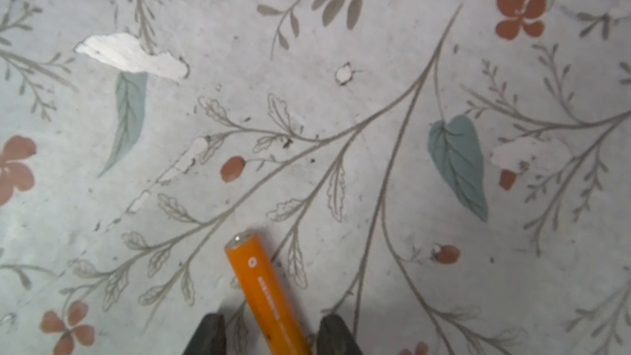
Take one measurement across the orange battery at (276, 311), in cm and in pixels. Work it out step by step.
Real size: about 1.0 cm
Edge pixels: (256, 321), (290, 305)
Apparent size = sqrt((290 - 256)^2 + (321 - 305)^2) = 38 px
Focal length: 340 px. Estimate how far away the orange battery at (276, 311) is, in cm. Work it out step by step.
Depth = focal length * real size / apparent size = 340 * 1.0 / 38 = 8.9 cm
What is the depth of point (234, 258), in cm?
9.4
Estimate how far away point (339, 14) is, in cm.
10.3
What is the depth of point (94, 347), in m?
0.10
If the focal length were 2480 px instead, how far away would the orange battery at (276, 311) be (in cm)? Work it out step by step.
Depth = focal length * real size / apparent size = 2480 * 1.0 / 38 = 65.3 cm
